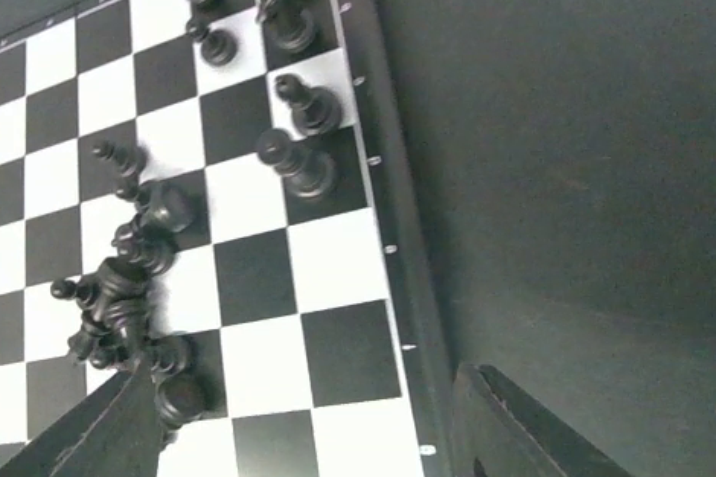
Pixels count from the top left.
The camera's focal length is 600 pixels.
- range to the board at (302, 299) from gripper tips: 11 cm
- tool tip to the pawn at (305, 169) along axis: 11 cm
